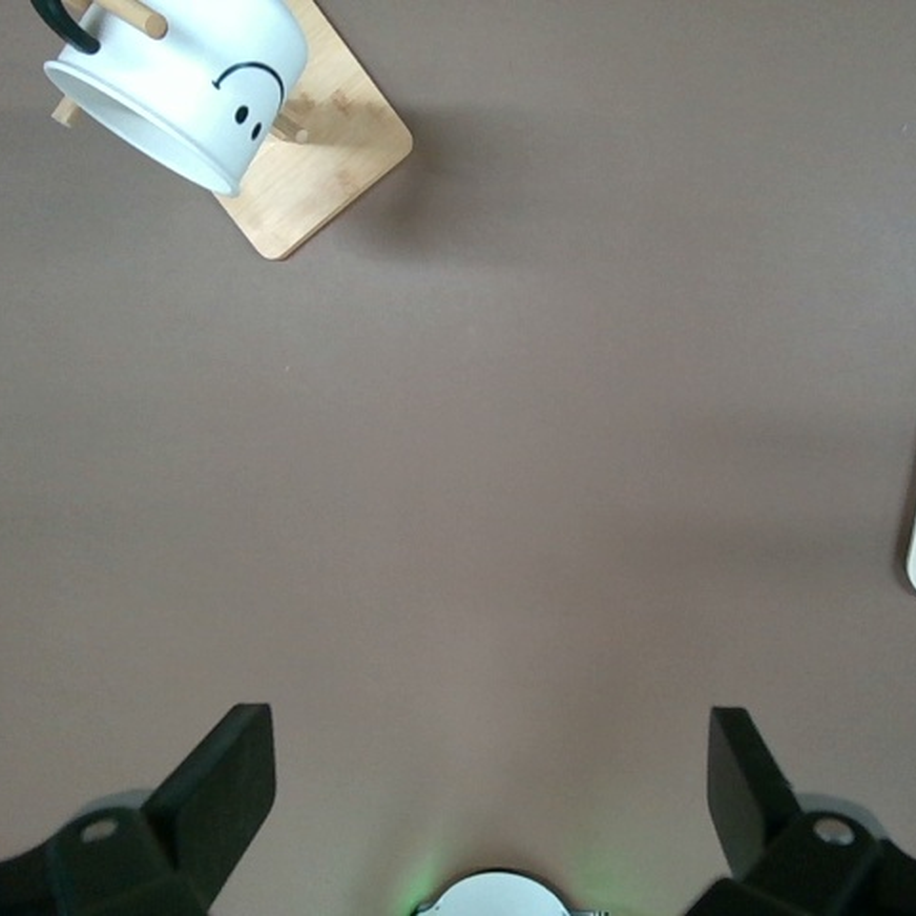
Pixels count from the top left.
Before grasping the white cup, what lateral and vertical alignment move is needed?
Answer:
left: 148 millimetres; up: 217 millimetres
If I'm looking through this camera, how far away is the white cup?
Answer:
approx. 338 millimetres
